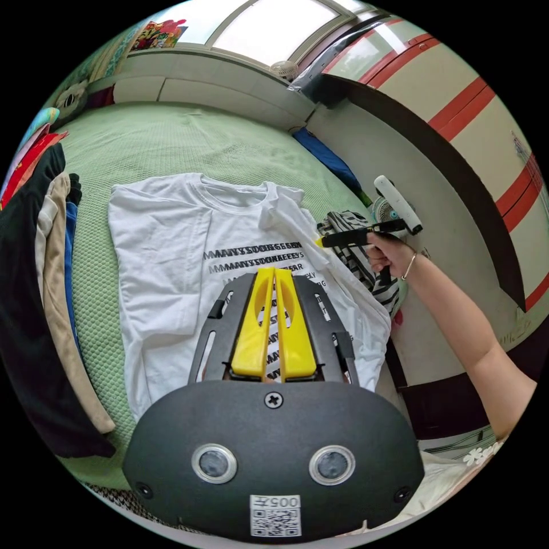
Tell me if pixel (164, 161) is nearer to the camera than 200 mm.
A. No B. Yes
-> A. No
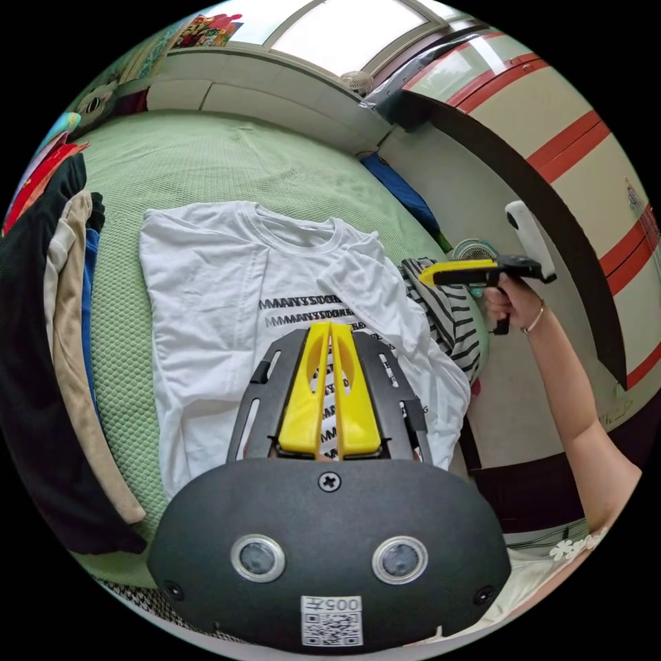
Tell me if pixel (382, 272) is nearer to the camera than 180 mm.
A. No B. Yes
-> A. No
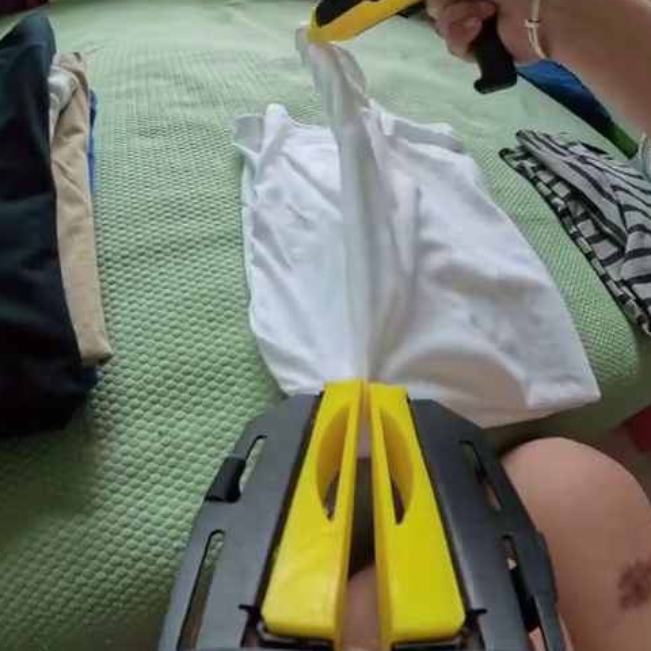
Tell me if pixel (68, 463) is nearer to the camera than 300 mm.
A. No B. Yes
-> B. Yes
